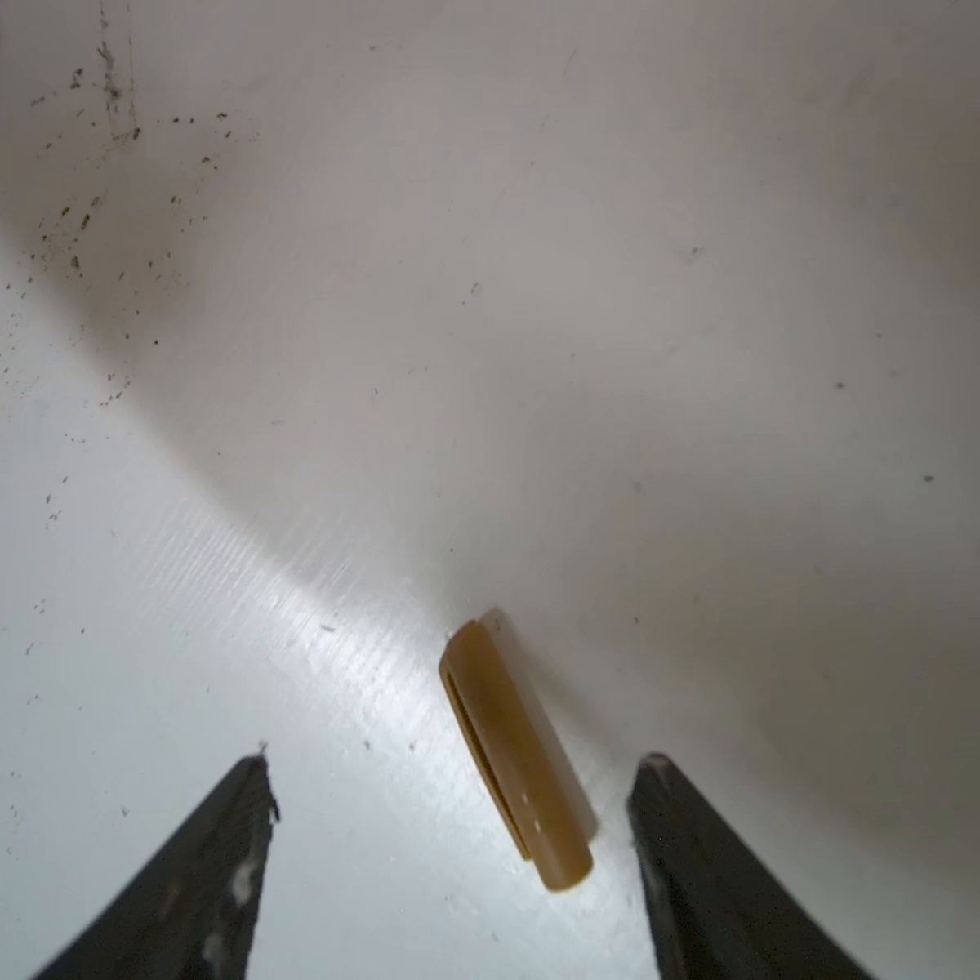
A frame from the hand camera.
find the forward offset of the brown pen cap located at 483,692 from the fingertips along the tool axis about 3.6 centimetres
